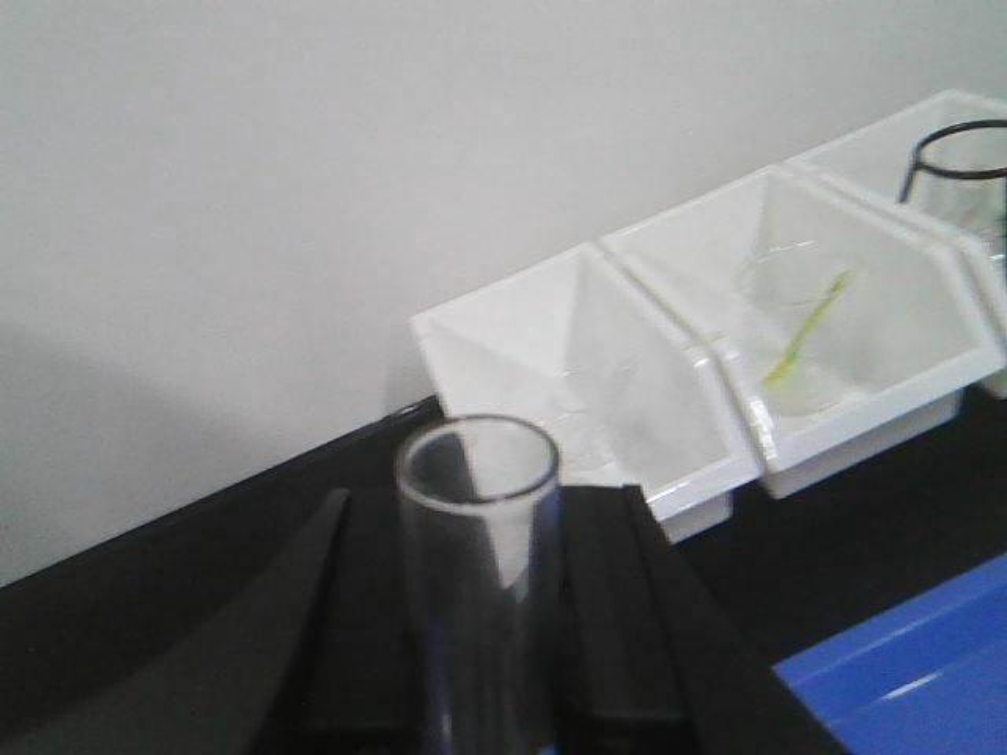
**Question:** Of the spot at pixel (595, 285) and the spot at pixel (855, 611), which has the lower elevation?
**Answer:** the spot at pixel (855, 611)

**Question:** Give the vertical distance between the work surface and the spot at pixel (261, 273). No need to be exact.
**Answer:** approx. 17 centimeters

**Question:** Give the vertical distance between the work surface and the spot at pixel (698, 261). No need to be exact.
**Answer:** approx. 6 centimeters

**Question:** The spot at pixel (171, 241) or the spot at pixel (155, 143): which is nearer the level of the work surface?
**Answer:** the spot at pixel (171, 241)

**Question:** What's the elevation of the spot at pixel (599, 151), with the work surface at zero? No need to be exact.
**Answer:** approx. 15 centimeters

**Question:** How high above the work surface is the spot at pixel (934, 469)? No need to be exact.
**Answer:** approx. 0 centimeters

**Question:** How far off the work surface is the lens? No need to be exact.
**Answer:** approx. 41 centimeters

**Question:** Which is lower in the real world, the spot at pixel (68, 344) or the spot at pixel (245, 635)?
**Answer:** the spot at pixel (68, 344)

